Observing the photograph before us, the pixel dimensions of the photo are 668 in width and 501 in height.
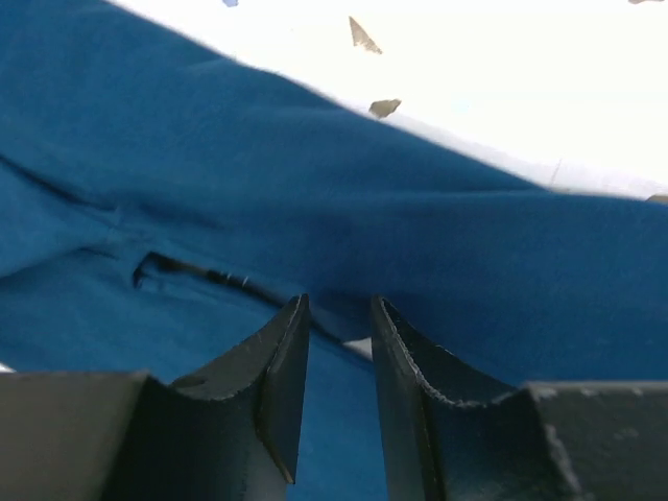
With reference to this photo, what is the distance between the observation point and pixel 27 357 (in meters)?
0.229

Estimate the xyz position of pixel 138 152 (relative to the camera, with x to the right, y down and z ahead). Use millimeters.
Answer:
(-71, -36, 141)

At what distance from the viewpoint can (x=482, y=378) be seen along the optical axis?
7.7cm

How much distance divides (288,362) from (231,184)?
6.7 cm

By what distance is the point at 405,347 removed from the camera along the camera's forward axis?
9.6 cm

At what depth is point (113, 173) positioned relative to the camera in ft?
0.471

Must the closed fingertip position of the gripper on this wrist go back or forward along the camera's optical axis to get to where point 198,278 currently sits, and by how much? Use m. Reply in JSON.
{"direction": "forward", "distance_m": 0.020}

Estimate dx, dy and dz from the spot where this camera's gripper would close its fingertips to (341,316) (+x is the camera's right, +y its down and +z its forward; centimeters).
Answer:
(0.1, 0.5, 0.9)

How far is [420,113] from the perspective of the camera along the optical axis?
0.457 ft

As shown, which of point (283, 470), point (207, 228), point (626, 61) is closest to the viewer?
point (283, 470)

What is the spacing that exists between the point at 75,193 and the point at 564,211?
170mm

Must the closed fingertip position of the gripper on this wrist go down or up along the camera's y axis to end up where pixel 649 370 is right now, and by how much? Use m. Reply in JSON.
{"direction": "down", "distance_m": 0.019}

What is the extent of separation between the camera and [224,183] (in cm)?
13.6

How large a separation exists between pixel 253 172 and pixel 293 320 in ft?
0.169

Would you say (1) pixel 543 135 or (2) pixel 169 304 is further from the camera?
(2) pixel 169 304

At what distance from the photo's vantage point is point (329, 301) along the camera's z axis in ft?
0.507

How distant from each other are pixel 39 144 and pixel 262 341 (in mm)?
121

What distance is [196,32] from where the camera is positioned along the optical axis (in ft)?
0.503

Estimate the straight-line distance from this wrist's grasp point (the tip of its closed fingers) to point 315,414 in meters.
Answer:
0.063

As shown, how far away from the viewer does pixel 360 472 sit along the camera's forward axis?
0.180 m

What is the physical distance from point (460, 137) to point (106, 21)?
5.29 inches

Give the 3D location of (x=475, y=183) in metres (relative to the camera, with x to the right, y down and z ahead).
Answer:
(0.042, -0.023, 0.128)

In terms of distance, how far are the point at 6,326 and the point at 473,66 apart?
26.7cm

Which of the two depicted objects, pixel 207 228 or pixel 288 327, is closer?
pixel 288 327

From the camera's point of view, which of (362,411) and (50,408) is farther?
(362,411)

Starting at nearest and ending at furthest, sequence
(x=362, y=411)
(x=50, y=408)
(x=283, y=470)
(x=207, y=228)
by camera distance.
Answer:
(x=50, y=408) → (x=283, y=470) → (x=207, y=228) → (x=362, y=411)

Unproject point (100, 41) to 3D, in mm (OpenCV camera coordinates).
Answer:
(-88, -79, 148)
